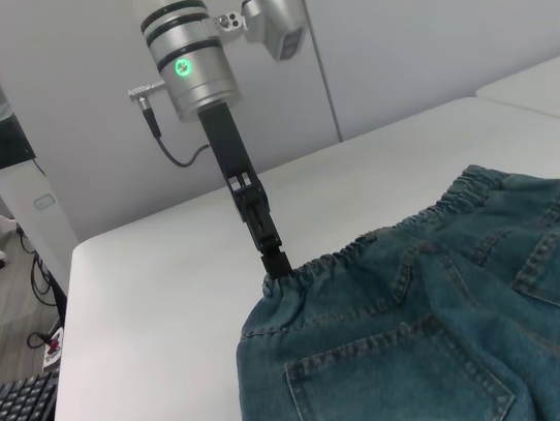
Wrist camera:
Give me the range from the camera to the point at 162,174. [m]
about 0.83 m
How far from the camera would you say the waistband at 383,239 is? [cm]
about 53 cm
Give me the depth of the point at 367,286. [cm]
about 49 cm
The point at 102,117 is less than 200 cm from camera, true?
yep
